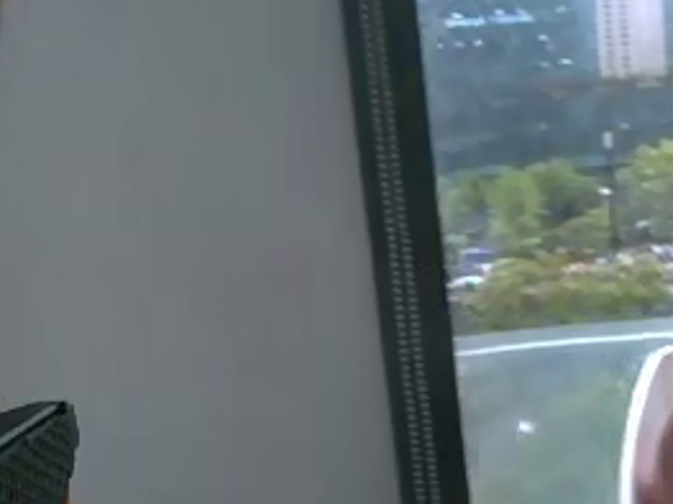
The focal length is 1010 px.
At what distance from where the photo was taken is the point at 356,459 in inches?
31.79

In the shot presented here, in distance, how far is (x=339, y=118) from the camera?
2.581ft

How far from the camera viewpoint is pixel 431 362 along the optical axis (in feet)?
2.66

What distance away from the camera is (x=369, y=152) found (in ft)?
2.63

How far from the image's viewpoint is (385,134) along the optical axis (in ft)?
2.63

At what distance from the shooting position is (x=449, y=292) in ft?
2.68

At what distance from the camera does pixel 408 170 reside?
31.89 inches
